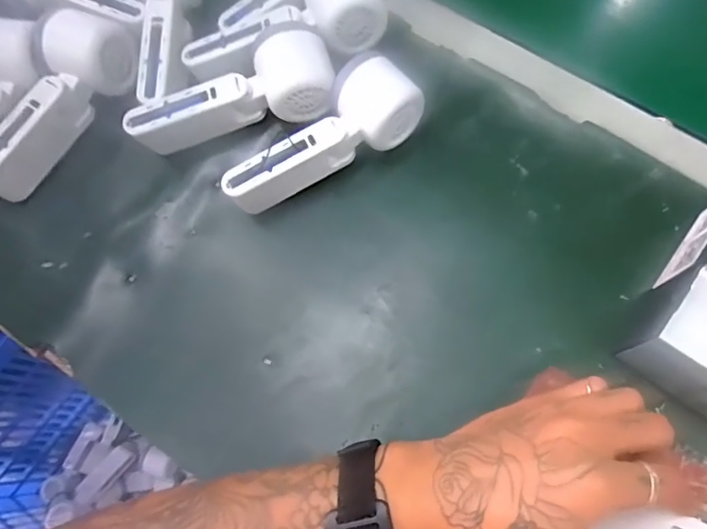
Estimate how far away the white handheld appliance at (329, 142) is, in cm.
38.8
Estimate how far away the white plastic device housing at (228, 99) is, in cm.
39.5
